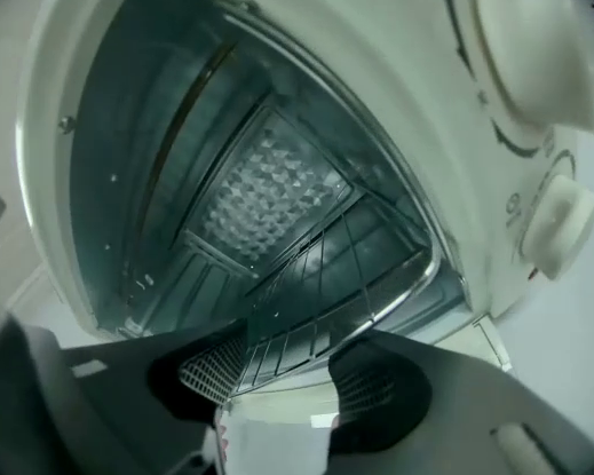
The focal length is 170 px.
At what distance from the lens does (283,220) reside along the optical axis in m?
0.315

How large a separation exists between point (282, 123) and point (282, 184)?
0.096 meters

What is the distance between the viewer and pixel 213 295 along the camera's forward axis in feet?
0.993

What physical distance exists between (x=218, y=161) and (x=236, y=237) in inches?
6.14

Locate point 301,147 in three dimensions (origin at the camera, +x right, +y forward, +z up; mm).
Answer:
(8, 241, 135)

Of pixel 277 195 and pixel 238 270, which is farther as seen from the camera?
pixel 238 270

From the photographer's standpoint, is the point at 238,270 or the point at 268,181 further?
the point at 238,270

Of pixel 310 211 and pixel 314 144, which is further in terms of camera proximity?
pixel 310 211

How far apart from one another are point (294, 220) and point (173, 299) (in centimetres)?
25.3

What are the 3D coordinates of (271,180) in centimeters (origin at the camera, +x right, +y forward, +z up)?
(-4.1, 27.3, 9.4)

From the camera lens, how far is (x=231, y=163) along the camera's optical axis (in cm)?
24.7

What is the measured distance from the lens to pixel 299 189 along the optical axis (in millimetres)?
283

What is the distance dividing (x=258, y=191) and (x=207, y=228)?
0.132 meters

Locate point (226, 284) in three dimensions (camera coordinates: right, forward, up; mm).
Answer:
(-150, 342, -100)

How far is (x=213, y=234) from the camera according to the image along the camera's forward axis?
1.075 feet

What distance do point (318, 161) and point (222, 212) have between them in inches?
7.51

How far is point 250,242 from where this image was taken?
34.2 cm

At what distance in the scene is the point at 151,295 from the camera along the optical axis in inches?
8.33

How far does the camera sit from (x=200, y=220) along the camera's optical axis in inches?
12.09

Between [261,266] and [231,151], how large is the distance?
246 mm

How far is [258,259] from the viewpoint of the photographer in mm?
370
